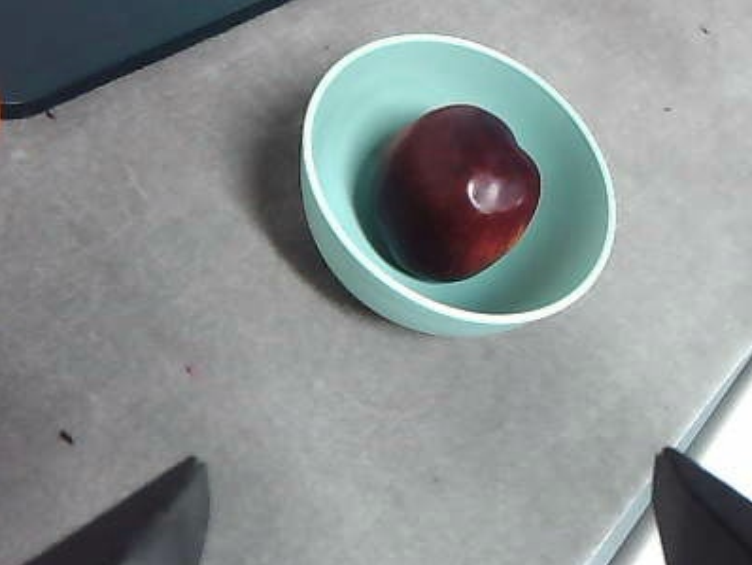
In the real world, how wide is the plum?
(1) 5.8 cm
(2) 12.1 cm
(1) 5.8 cm

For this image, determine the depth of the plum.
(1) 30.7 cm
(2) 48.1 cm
(1) 30.7 cm

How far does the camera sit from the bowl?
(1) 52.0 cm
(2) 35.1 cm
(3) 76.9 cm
(2) 35.1 cm

